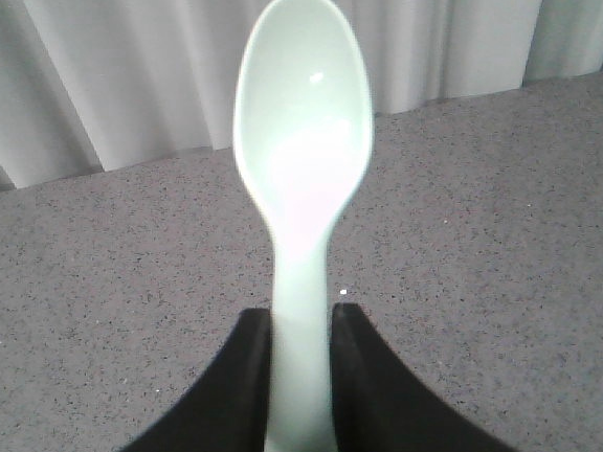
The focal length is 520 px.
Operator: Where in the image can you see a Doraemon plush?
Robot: Not in frame.
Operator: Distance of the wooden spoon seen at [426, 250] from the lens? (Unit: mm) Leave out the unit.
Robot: Not found.
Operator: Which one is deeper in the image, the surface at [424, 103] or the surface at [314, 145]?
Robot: surface at [424, 103]
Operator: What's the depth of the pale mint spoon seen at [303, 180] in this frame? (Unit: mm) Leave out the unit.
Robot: 140
